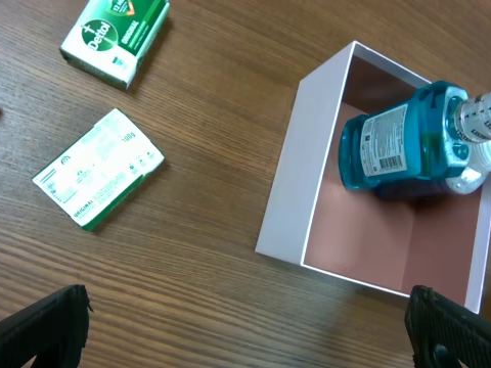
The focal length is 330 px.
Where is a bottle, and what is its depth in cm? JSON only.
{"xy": [404, 143], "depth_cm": 27.4}
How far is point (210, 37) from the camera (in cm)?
32.9
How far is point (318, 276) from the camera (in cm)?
34.6
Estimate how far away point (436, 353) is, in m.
0.08
